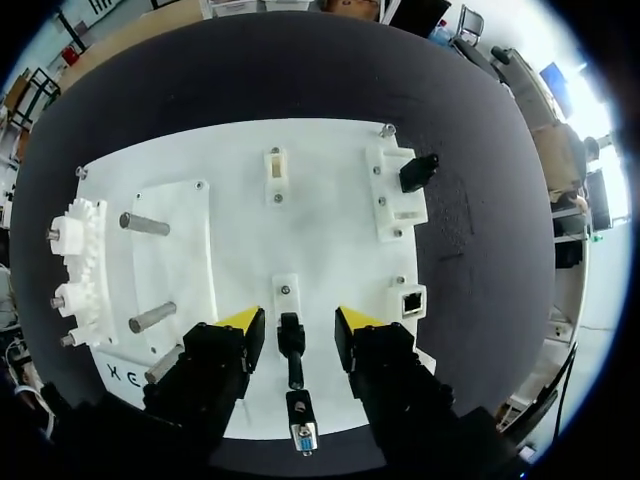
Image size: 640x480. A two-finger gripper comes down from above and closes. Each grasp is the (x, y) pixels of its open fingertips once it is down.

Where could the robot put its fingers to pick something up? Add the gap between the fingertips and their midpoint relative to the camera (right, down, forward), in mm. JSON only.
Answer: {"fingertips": [[256, 338], [325, 335]], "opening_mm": 36, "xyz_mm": [-9, 53, 99]}

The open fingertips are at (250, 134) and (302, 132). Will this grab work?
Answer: No

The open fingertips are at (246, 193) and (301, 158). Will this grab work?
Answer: Yes

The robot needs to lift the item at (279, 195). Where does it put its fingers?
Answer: [[248, 180], [304, 178]]

